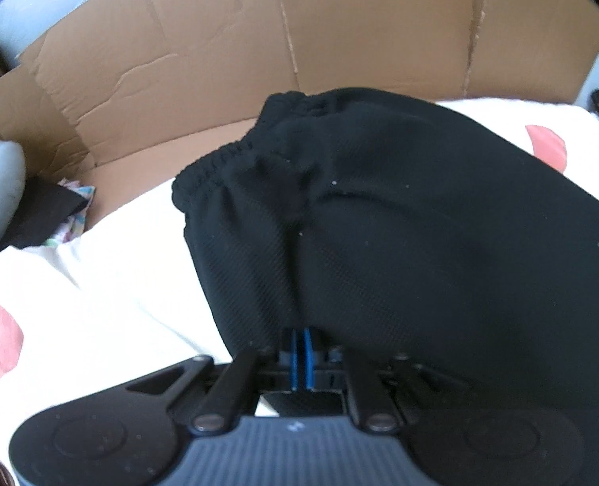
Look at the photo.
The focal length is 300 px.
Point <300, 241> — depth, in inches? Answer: 6.5 inches
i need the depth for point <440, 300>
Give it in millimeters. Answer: 145 millimeters
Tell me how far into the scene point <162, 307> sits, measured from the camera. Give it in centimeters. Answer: 18.2 centimeters
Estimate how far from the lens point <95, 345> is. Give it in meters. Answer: 0.171 meters
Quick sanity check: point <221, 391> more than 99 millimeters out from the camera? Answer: no
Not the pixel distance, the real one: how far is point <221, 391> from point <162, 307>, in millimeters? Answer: 137 millimeters
